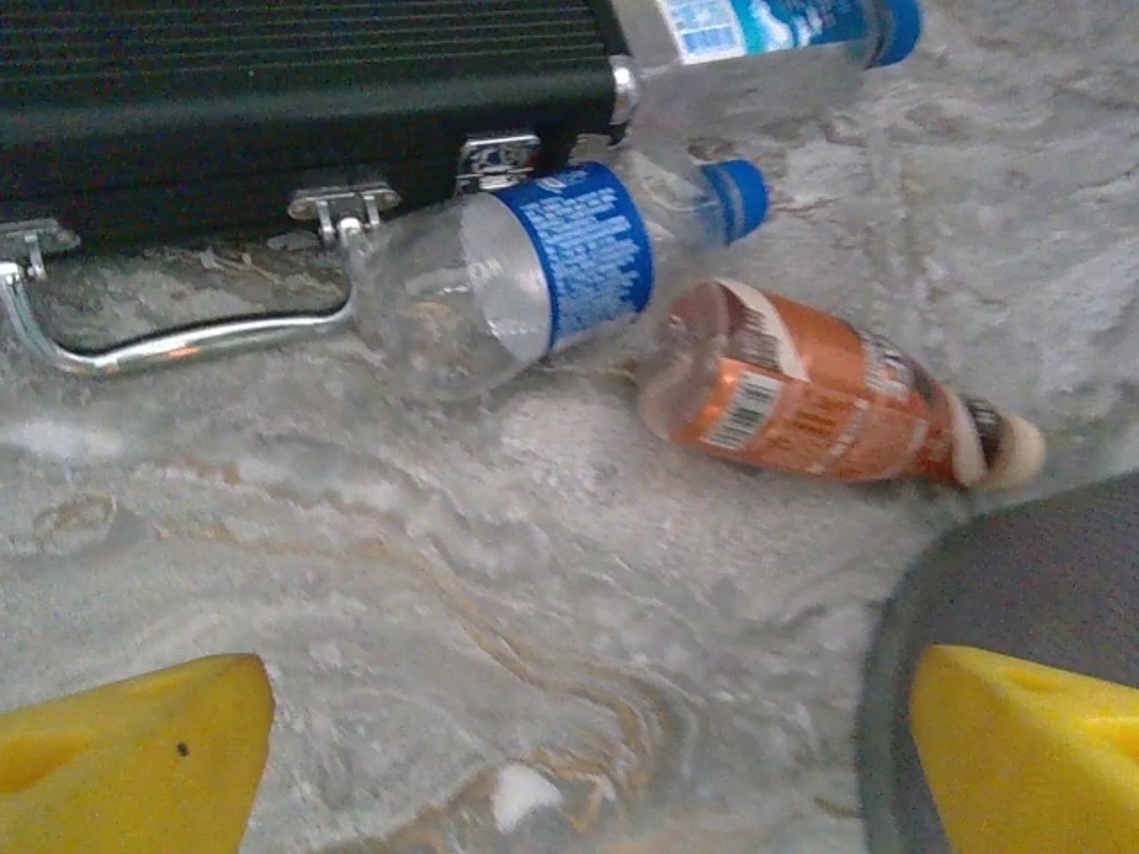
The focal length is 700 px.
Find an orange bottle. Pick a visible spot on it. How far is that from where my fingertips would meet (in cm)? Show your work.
Where the fingertips would meet: pixel (588, 690), depth ~ 9.3 cm
Orange bottle: pixel (819, 394), depth ~ 22.0 cm
Ahead = object depth - fingertip depth = 22.0 - 9.3 = 12.7 cm
Right of the fingertips ~ 7.5 cm
Down from the fingertips ~ -4.6 cm
Straight-line distance = sqrt(ahead**2 + right**2 + down**2) = sqrt(12.7**2 + 7.5**2 + (-4.6)**2) = 15.4 cm
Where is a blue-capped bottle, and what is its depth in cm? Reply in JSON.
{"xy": [766, 27], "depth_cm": 26.5}
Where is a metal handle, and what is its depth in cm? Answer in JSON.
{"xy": [180, 340], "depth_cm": 22.0}
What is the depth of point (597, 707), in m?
0.23
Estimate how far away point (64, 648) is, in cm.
19.8
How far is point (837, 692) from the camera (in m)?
0.26
